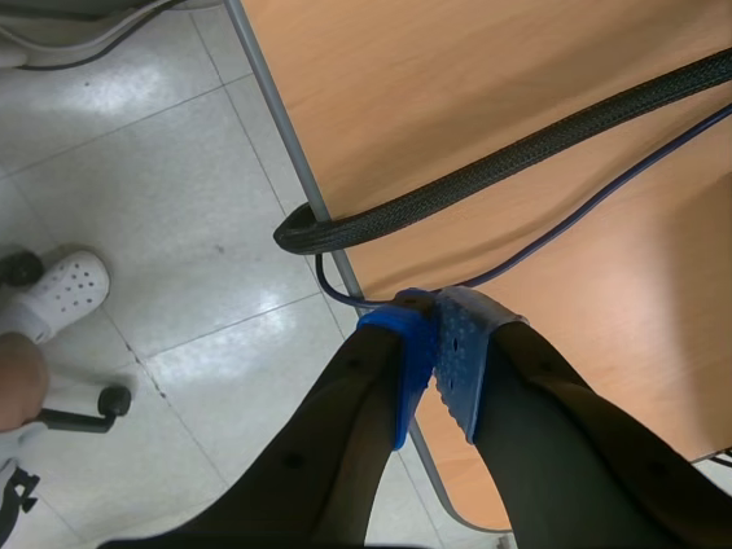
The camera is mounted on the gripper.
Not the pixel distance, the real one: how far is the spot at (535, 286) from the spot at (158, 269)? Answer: ~887 millimetres.
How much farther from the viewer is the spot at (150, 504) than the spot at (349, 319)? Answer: ~188 millimetres.
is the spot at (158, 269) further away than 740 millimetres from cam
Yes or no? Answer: Yes.
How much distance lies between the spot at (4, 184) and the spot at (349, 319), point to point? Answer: ~685 millimetres.
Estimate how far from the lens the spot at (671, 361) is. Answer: ~334 millimetres.
